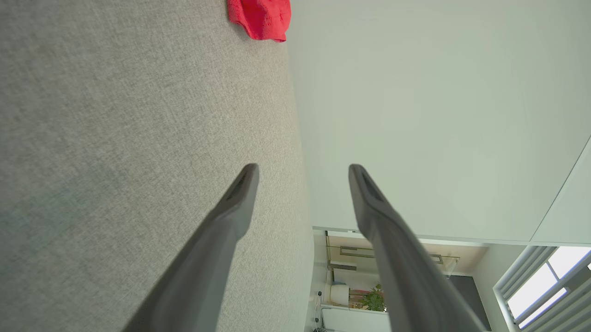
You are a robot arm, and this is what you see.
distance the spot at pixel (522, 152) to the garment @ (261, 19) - 0.894 m
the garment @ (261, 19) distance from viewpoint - 0.191 m
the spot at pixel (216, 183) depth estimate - 0.179 m
